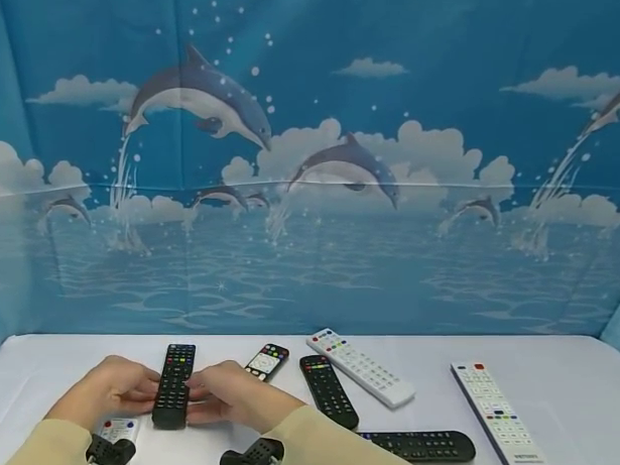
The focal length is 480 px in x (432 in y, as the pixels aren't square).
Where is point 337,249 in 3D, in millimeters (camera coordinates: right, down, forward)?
(40, 29, 747)

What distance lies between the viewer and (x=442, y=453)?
2.003ft

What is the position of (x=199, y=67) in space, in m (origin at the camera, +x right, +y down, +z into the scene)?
(-0.135, -0.222, 0.584)

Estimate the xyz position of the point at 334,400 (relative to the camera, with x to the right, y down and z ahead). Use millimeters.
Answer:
(33, 260, 669)

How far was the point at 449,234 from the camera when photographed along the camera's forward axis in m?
0.74

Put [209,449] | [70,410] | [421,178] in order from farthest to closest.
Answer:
[421,178]
[209,449]
[70,410]

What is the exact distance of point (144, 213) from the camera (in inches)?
26.09

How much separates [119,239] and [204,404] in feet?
0.94

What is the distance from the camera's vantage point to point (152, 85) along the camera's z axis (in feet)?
1.95

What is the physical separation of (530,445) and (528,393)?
13.4 cm

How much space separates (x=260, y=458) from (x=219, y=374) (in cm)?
12.8

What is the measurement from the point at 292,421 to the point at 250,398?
0.234ft

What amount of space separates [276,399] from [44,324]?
469 mm

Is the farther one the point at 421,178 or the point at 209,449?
the point at 421,178

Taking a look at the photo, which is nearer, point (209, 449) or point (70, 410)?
point (70, 410)

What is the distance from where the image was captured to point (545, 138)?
26.83 inches

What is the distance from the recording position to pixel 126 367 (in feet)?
1.87

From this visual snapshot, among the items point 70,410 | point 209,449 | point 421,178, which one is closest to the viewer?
point 70,410

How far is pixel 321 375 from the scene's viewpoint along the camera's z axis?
716mm

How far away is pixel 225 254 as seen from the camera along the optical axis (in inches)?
28.89

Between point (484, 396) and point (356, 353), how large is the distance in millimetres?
181

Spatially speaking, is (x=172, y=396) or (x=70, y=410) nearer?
(x=70, y=410)

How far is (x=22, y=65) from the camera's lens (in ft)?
1.74
